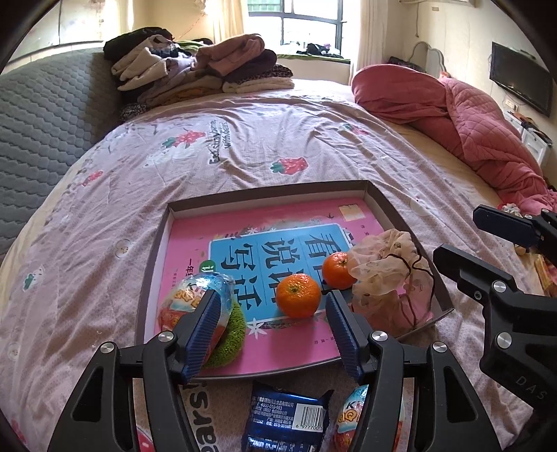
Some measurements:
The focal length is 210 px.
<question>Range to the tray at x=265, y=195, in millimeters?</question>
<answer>298 millimeters.</answer>
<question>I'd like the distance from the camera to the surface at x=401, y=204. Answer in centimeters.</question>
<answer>31.3 centimeters.</answer>
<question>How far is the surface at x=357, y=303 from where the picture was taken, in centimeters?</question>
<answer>17.5 centimeters.</answer>
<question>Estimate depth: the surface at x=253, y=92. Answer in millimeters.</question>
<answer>909 millimeters.</answer>
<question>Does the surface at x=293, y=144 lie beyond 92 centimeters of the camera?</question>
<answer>No.</answer>
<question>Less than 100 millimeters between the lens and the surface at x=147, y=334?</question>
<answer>No.</answer>
